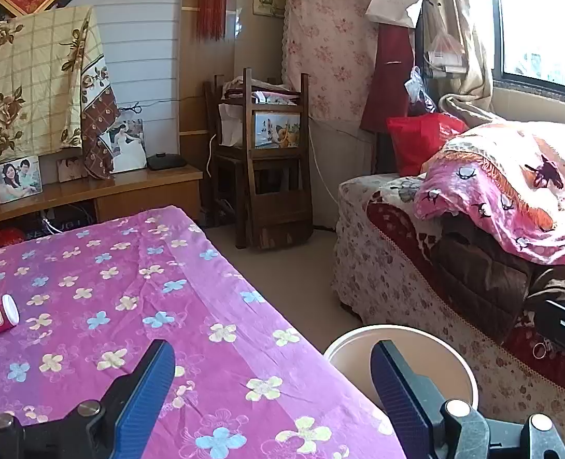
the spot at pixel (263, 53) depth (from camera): 1.86 metres.
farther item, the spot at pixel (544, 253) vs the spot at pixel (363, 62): The spot at pixel (363, 62).
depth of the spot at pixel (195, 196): 1.59 metres.
